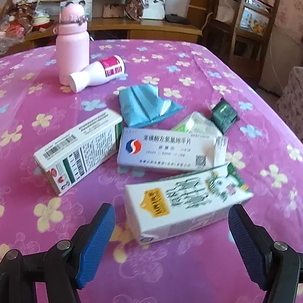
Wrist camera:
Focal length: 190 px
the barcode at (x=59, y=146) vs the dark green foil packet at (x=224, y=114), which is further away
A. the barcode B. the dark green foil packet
B.
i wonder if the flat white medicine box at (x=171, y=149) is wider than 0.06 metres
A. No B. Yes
A.
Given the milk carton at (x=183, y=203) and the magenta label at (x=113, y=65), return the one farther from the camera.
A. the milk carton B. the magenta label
B.
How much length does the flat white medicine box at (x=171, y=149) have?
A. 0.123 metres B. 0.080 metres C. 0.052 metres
A.
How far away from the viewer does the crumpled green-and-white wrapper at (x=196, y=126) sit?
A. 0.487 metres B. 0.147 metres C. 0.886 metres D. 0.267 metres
D.
